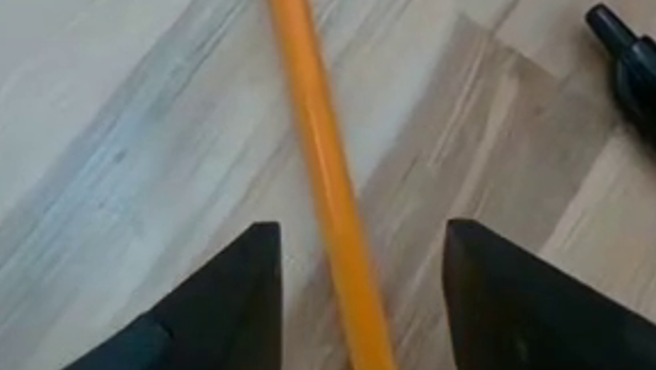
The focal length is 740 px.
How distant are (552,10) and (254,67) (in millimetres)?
64

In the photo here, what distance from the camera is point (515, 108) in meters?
0.151

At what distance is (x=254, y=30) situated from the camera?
149mm

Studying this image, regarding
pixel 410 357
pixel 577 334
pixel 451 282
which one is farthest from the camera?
pixel 410 357

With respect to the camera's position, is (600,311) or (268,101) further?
(268,101)

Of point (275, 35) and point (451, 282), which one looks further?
point (275, 35)

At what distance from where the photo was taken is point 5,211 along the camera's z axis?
137 mm

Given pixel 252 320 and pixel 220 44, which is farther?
pixel 220 44

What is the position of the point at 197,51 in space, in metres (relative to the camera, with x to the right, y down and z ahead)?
(-0.026, -0.027, 0.147)

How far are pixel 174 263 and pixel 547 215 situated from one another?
73mm

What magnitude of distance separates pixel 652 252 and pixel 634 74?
0.035 metres

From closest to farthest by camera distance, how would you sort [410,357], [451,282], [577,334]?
[577,334] < [451,282] < [410,357]

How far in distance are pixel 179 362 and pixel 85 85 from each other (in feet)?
0.300

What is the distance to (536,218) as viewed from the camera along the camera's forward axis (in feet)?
0.483

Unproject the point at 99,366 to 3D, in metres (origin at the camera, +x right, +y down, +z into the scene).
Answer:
(-0.020, 0.016, 0.066)

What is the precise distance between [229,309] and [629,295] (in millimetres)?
97

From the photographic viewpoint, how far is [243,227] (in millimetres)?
141

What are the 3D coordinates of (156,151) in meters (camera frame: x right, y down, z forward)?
(-0.033, -0.007, 0.142)

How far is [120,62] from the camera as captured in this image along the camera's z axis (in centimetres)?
14.5

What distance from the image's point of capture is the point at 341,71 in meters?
0.149

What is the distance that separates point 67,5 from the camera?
0.479 feet

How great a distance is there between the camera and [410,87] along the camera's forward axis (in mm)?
150

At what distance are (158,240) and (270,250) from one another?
0.051m
